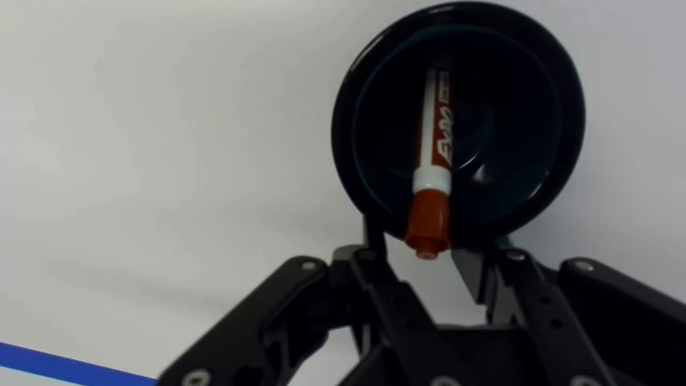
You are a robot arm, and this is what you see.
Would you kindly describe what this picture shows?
A marker rests in a round, dark, glossy container on a pale surface, with the black fingers of a gripper close to it.

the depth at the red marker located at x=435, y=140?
17.9 centimetres

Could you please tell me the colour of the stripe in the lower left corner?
The stripe is blue.

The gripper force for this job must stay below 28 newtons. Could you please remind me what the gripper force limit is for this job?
28 newtons

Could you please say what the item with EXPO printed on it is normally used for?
It is normally used for writing on whiteboards.

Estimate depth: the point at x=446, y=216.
16.2 centimetres

